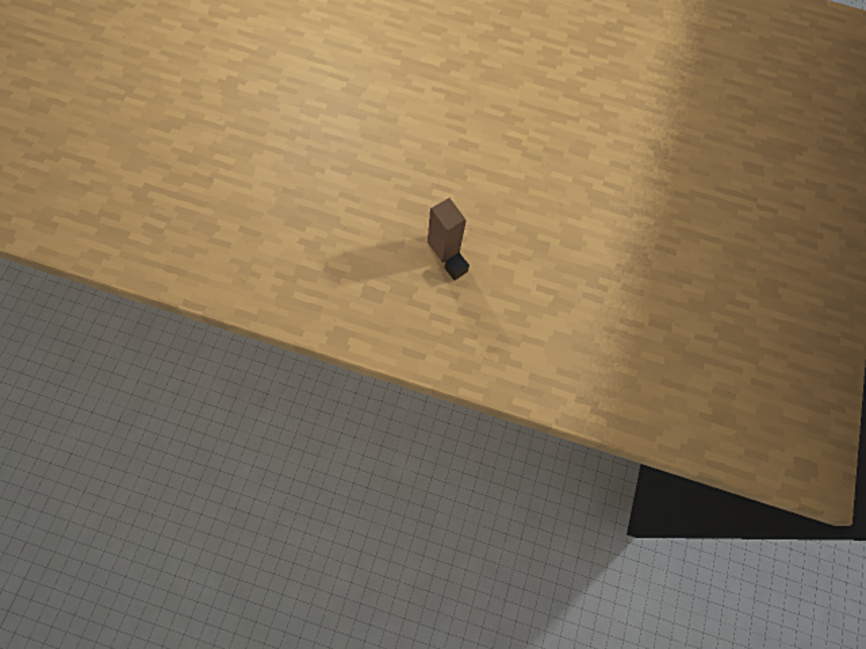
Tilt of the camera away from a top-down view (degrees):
19
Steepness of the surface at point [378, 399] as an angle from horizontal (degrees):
0
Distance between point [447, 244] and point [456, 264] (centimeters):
3
